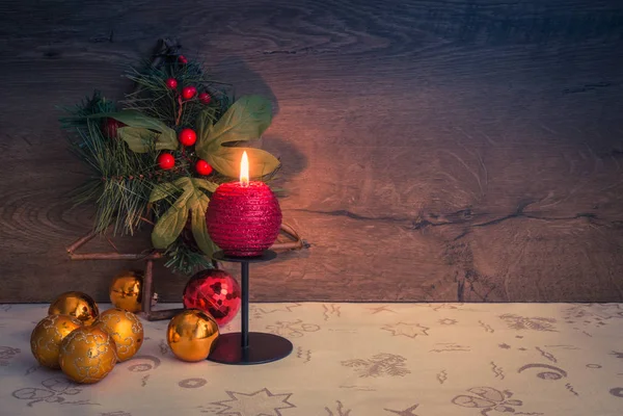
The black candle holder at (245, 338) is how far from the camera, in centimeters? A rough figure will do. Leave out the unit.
116
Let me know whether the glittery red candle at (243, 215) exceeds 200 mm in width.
No
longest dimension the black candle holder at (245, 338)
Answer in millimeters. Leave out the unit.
109
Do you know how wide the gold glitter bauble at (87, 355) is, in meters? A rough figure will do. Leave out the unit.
0.06
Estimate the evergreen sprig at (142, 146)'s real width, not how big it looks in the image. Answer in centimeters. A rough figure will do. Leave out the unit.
23
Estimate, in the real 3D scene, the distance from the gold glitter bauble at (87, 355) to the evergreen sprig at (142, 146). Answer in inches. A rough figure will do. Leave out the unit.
10
